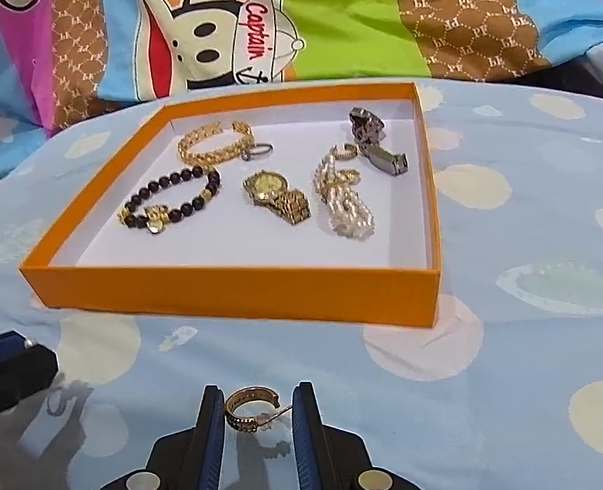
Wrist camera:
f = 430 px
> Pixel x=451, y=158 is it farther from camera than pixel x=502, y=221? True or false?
true
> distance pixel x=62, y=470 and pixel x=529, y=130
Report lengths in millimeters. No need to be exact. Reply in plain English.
Close to 356 mm.
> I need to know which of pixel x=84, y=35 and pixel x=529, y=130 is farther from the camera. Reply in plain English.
Pixel x=84, y=35 is more distant.
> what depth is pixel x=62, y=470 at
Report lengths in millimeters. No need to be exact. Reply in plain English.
Around 139 mm.
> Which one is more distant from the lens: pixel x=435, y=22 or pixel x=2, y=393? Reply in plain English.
The farther one is pixel x=435, y=22.
